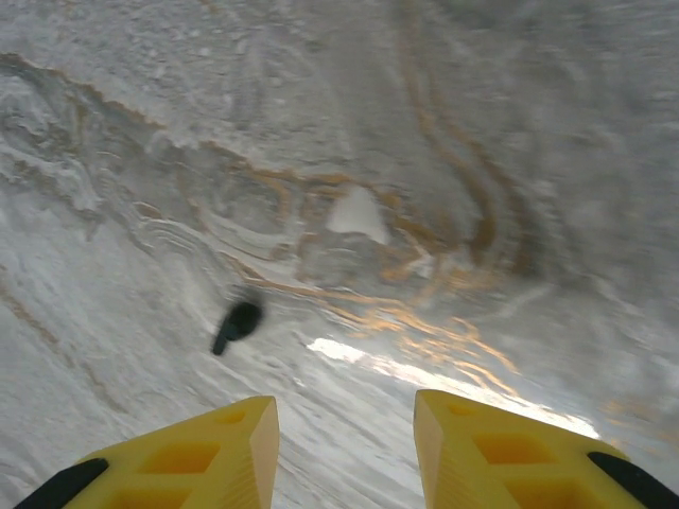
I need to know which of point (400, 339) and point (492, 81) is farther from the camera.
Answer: Point (400, 339)
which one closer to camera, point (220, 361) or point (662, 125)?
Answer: Point (662, 125)
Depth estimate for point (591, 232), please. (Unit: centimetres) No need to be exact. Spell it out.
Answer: Twelve centimetres
